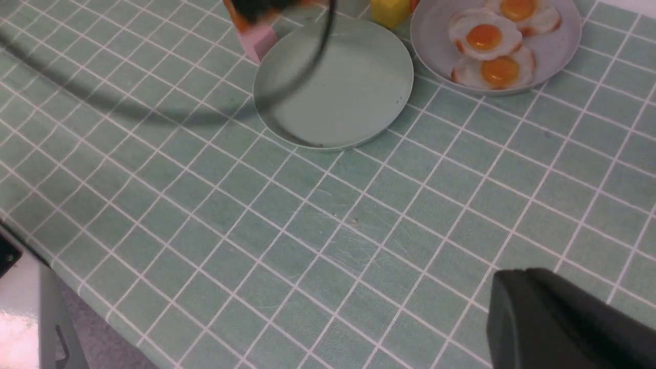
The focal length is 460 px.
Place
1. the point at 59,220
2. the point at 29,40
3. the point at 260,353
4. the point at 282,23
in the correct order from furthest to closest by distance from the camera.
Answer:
1. the point at 29,40
2. the point at 282,23
3. the point at 59,220
4. the point at 260,353

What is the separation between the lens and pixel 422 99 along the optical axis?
531 millimetres

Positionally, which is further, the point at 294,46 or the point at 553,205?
the point at 294,46

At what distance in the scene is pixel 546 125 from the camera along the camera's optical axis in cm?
49.2

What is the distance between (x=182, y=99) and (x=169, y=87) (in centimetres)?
2.9

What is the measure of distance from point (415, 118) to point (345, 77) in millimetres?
103

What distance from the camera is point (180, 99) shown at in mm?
588

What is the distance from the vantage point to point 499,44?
0.528 m

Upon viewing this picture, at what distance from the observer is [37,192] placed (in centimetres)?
55.7

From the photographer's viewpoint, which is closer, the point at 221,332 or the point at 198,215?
the point at 221,332

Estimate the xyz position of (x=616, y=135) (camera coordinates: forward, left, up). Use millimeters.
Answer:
(474, -282, 59)

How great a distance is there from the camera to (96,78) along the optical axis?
62.9 centimetres

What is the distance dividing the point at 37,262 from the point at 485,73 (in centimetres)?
53.6

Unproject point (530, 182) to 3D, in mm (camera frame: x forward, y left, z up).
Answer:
(465, -193, 11)

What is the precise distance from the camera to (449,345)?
409 mm

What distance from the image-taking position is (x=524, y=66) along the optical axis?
1.705ft

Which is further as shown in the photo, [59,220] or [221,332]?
[59,220]

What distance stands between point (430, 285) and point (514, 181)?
0.138 m

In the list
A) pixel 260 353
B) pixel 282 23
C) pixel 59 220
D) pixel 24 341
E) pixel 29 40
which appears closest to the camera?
pixel 260 353

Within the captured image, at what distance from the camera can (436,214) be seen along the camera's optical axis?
1.527 ft

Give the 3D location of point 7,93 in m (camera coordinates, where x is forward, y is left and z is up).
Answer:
(0.644, 0.457, 0.138)

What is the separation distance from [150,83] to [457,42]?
0.390 m

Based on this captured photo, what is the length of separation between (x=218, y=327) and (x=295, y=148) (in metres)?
0.208
